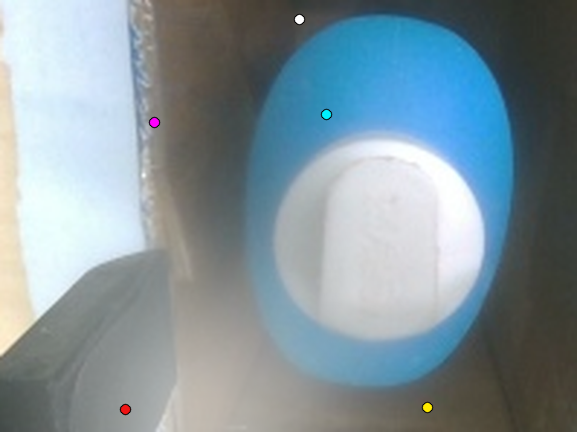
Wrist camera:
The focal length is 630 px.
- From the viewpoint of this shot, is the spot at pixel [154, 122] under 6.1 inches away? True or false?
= True.
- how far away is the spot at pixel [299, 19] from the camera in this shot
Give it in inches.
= 10.7
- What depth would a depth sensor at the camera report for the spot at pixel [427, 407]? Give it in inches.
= 7.7
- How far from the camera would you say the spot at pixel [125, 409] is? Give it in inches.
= 3.2
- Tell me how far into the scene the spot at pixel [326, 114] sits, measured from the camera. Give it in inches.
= 4.1
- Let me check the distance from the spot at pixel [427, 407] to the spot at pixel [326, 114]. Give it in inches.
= 5.0
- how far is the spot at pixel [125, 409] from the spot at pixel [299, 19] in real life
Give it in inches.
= 8.6
